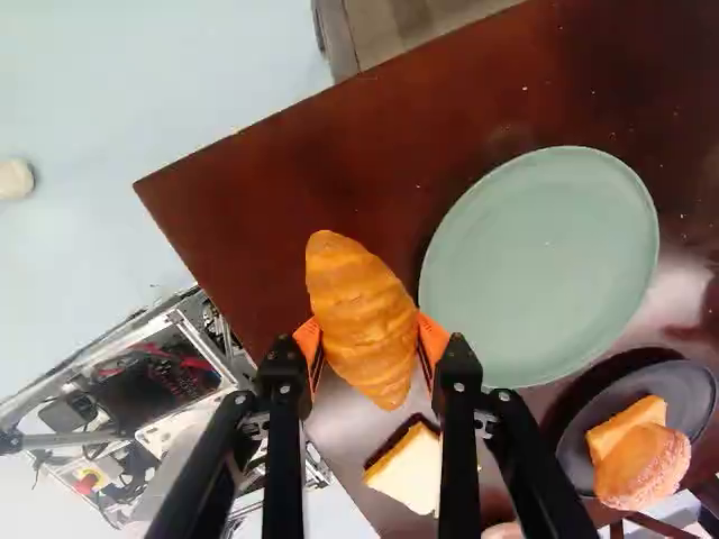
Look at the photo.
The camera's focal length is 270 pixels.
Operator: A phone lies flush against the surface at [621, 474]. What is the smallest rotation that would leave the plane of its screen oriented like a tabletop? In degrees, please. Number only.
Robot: 84
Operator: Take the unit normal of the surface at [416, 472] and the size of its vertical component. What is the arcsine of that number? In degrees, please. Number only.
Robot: 89
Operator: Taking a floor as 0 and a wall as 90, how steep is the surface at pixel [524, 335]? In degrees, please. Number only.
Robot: 2
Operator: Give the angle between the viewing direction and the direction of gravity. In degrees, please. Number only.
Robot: 17
